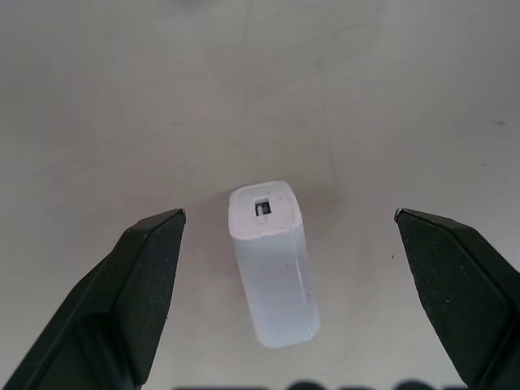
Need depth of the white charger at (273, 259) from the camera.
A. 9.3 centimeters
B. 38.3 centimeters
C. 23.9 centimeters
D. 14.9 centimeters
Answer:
A.
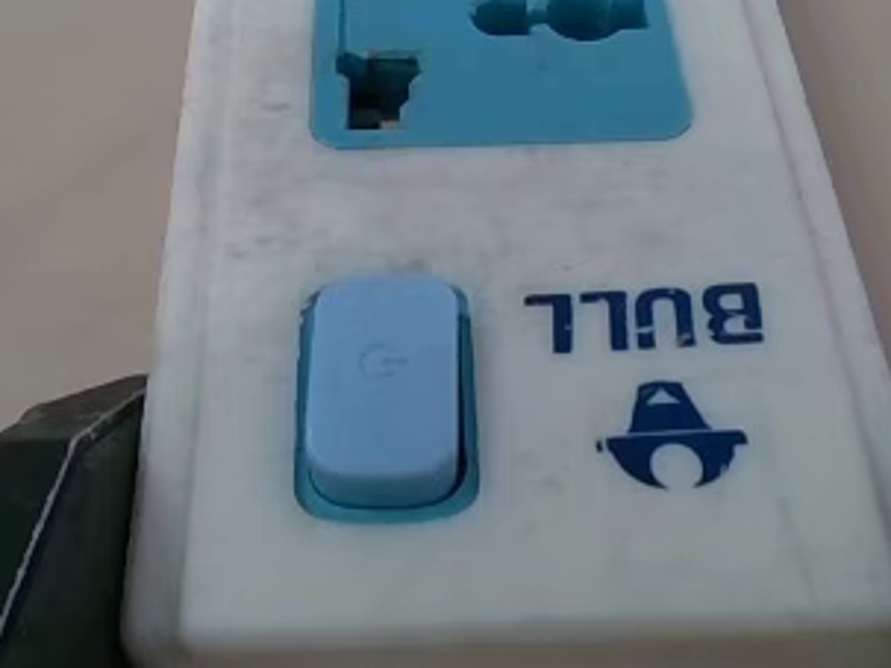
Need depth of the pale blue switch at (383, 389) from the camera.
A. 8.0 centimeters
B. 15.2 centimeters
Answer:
A.
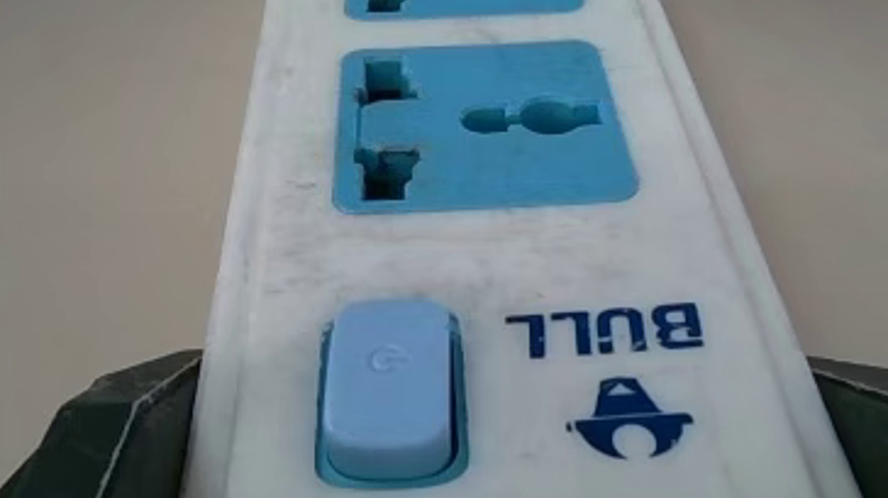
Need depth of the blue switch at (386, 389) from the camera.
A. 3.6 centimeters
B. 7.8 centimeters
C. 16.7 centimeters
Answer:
B.
